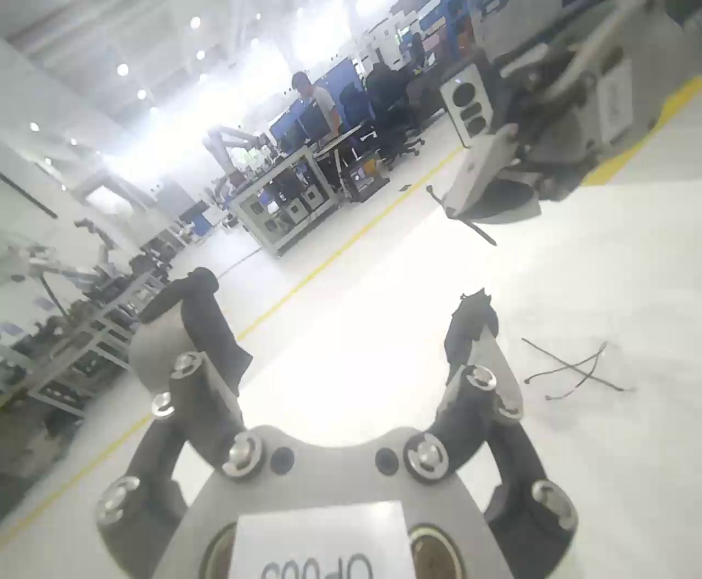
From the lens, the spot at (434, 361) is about 0.37 m away.
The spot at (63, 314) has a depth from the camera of 3.40 m.
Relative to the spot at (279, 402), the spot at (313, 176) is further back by 2.75 m.
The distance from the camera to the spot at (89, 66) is 4.49 m.
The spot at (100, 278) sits 3.44 m from the camera.
